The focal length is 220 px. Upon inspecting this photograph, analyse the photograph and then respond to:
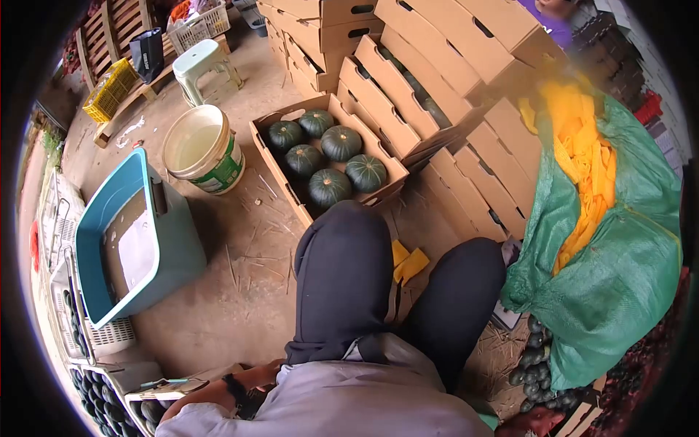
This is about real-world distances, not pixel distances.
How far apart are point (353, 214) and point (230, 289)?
2.072ft

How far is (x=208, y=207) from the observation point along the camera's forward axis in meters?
0.737

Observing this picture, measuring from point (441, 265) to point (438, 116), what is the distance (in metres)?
0.365

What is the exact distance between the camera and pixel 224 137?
562 millimetres

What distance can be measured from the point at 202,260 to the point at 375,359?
27.76 inches

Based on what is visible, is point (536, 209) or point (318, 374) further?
point (536, 209)

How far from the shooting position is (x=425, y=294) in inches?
18.06

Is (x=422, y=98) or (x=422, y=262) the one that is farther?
(x=422, y=262)

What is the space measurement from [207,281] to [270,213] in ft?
1.194

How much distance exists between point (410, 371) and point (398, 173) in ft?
1.393

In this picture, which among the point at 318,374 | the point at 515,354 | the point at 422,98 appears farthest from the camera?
the point at 515,354

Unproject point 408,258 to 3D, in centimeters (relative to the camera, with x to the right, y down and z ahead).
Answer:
(17.5, 15.1, 74.4)

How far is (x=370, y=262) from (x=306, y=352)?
0.686ft

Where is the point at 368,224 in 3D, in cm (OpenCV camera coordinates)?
(1.7, 1.4, 31.4)

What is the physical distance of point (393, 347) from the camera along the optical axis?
1.088ft

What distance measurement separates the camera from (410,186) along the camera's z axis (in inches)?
31.65

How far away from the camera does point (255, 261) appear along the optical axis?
71.1 cm

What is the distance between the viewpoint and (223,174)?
0.643 meters

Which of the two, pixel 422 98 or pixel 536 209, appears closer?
pixel 536 209

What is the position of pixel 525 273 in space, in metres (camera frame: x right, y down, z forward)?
(0.401, 0.141, 0.410)

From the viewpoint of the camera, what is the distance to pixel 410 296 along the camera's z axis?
2.447ft

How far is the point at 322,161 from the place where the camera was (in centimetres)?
53.7

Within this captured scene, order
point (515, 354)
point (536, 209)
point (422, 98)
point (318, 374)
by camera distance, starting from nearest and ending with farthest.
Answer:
point (318, 374) < point (536, 209) < point (422, 98) < point (515, 354)
